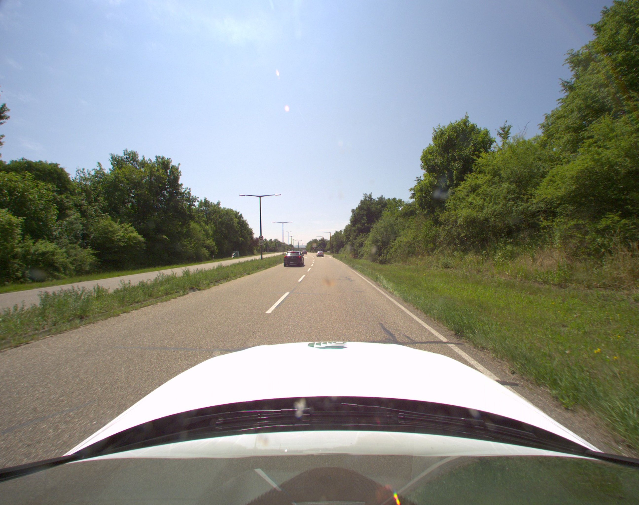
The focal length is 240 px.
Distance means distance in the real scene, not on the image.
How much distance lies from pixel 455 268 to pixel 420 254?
6.50 metres

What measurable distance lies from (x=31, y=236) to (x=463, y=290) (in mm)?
27120

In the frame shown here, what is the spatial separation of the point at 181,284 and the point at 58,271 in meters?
13.4

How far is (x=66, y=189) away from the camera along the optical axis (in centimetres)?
2245

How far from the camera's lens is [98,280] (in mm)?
15049

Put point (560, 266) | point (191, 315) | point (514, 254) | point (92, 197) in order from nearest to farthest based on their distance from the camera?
point (191, 315) < point (560, 266) < point (514, 254) < point (92, 197)

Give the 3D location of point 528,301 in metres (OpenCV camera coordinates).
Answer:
(6.02, 1.48, 7.02)

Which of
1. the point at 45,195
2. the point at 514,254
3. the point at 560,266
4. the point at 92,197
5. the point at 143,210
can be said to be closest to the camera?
the point at 560,266

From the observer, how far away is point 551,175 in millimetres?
10302

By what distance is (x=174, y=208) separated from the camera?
117ft

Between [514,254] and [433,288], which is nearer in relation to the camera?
[433,288]

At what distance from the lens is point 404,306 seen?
255 inches

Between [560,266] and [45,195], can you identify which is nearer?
[560,266]

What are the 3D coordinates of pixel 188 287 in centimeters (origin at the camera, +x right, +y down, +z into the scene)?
(-529, 141, 937)

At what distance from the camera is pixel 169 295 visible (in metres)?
7.92

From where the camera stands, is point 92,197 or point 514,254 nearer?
point 514,254

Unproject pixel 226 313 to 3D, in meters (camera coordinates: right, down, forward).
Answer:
(-2.48, 1.56, 6.09)

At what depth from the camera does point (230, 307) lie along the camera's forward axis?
6563 mm

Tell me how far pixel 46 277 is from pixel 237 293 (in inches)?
592

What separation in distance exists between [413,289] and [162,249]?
32337 mm

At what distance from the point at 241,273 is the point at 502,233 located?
635 inches

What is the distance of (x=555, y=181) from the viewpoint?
33.1ft

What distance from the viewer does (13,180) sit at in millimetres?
18922
